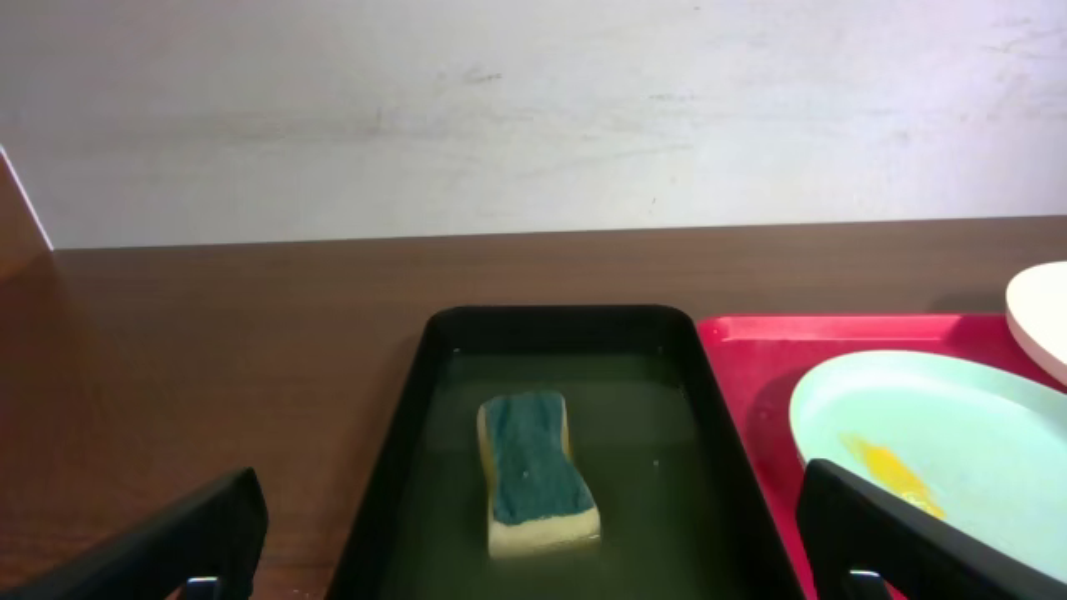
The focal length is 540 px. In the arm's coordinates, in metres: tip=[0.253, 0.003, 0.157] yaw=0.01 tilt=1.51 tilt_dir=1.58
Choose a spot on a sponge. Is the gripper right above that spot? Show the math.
Sponge: pixel (542, 507)
Spot straight below the gripper: below the picture
Gap right in the picture: about 0.002 m
Gap up in the picture: about 0.109 m
Picture right, in the arm's axes = (cos(yaw), sin(yaw)) = (cos(0.01), sin(0.01)) = (1.000, 0.010)
Picture up, in the arm's axes = (-sin(yaw), cos(yaw)) = (-0.010, 1.000)
Move = gap right * picture right + gap up * picture up = 0.002 * (1.000, 0.010) + 0.109 * (-0.010, 1.000) = (0.001, 0.109) m
New position = tip + move = (0.253, 0.003) + (0.001, 0.109) = (0.254, 0.112) m
Length of the move = sqrt(0.001^2 + 0.109^2) = 0.109 m
Lined up (within 0.02 m)? 0.109 >= 0.02, so no
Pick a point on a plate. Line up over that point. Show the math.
Plate: pixel (936, 424)
Spot straight below the gripper: below the picture
Gap right in the picture: about 0.248 m
Gap up in the picture: about 0.187 m
Picture right, in the arm's axes = (cos(yaw), sin(yaw)) = (cos(0.01), sin(0.01)) = (1.000, 0.010)
Picture up, in the arm's axes = (-sin(yaw), cos(yaw)) = (-0.010, 1.000)
Move = gap right * picture right + gap up * picture up = 0.248 * (1.000, 0.010) + 0.187 * (-0.010, 1.000) = (0.246, 0.189) m
New position = tip + move = (0.253, 0.003) + (0.246, 0.189) = (0.499, 0.192) m
Length of the move = sqrt(0.246^2 + 0.189^2) = 0.310 m
Lined up already (within 0.02 m)? 0.310 >= 0.02, so no
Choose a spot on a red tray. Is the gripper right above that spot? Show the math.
Red tray: pixel (764, 349)
Spot straight below the gripper: below the picture
Gap right in the picture: about 0.173 m
Gap up in the picture: about 0.273 m
Picture right, in the arm's axes = (cos(yaw), sin(yaw)) = (cos(0.01), sin(0.01)) = (1.000, 0.010)
Picture up, in the arm's axes = (-sin(yaw), cos(yaw)) = (-0.010, 1.000)
Move = gap right * picture right + gap up * picture up = 0.173 * (1.000, 0.010) + 0.273 * (-0.010, 1.000) = (0.170, 0.275) m
New position = tip + move = (0.253, 0.003) + (0.170, 0.275) = (0.423, 0.278) m
Length of the move = sqrt(0.170^2 + 0.275^2) = 0.323 m
Lined up (within 0.02 m)? 0.323 >= 0.02, so no
